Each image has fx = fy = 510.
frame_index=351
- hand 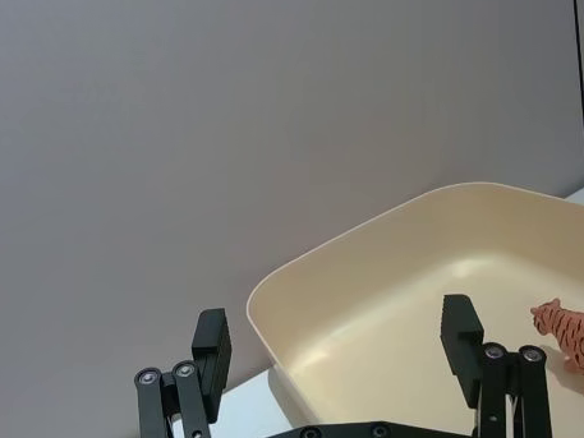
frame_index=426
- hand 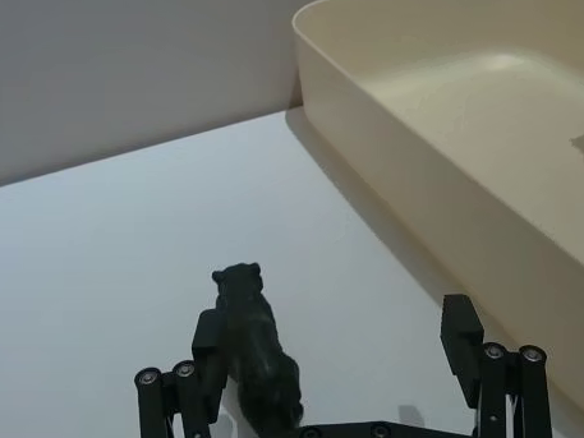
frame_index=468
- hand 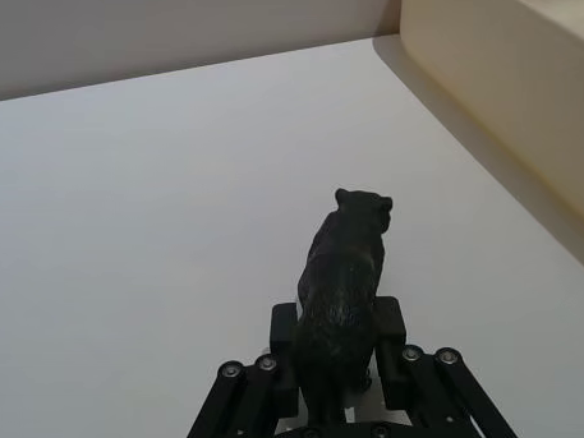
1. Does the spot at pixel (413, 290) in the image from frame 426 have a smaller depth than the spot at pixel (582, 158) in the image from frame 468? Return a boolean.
false
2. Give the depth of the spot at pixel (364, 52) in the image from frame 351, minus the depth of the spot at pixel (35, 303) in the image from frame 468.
7.9 inches
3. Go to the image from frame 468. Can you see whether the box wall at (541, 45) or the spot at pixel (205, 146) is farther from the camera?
the spot at pixel (205, 146)
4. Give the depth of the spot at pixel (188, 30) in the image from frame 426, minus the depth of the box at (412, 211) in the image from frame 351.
-3.9 inches
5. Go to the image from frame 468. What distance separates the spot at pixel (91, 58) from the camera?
11.6 inches
